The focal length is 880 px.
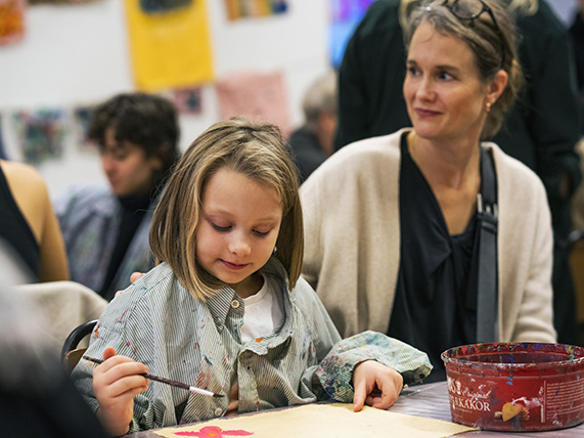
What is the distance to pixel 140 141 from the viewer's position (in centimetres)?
333

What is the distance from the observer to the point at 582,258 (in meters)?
3.86

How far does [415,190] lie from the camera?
231 cm

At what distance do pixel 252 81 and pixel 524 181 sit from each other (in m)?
2.84

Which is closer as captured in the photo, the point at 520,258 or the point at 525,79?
the point at 520,258

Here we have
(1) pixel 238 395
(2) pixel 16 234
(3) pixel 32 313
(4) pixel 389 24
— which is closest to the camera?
(3) pixel 32 313

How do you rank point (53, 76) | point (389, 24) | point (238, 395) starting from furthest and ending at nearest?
point (53, 76) → point (389, 24) → point (238, 395)

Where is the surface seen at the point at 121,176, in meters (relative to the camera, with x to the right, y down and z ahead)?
(-0.64, -0.16, 3.33)

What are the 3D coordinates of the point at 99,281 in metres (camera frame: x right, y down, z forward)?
(-0.71, 0.23, 3.29)

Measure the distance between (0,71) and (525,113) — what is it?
2.44m

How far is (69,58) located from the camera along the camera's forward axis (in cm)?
431

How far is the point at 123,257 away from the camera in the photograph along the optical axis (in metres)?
3.31

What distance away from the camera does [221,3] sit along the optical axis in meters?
4.89

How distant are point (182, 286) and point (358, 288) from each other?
0.72m

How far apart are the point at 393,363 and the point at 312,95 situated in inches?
117

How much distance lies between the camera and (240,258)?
1.62m

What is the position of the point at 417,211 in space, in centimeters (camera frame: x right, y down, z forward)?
(33, -2, 231)

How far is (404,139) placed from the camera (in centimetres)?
237

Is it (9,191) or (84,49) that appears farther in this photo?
(84,49)

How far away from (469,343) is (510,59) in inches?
29.8

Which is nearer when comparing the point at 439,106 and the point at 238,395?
the point at 238,395

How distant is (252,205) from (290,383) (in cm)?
36

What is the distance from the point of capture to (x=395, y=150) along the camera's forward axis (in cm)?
232
